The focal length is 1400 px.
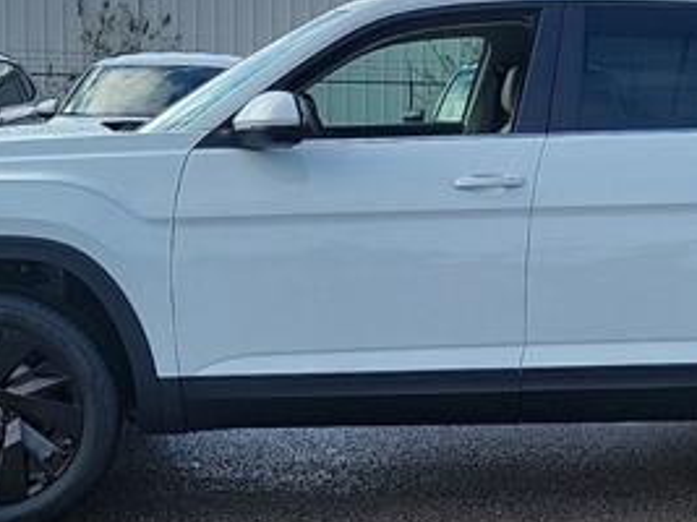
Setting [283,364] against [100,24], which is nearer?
[283,364]

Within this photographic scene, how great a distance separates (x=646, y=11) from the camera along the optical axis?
4768 mm

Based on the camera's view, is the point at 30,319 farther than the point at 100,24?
No

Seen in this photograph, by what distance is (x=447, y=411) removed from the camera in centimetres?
472

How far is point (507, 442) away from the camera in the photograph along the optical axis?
593 cm

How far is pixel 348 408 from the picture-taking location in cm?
466

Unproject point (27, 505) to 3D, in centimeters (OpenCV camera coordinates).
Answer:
(-105, 80, 471)

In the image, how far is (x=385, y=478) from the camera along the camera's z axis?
5421 millimetres

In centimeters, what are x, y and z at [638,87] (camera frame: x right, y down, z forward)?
(99, -60, 473)

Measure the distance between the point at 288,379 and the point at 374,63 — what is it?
58.2 inches

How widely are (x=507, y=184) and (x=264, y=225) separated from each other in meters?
0.81

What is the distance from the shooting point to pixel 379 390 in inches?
183

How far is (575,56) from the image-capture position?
474 cm

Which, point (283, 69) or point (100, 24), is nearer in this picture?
point (283, 69)

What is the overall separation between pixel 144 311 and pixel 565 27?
1.71 m

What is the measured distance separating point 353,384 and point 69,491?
100cm

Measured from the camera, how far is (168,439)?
19.9 ft

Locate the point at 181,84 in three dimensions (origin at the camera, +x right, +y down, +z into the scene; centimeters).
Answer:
(-135, -144, 1159)

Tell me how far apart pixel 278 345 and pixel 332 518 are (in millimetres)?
718

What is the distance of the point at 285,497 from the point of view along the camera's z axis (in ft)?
17.1

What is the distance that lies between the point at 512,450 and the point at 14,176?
7.80ft
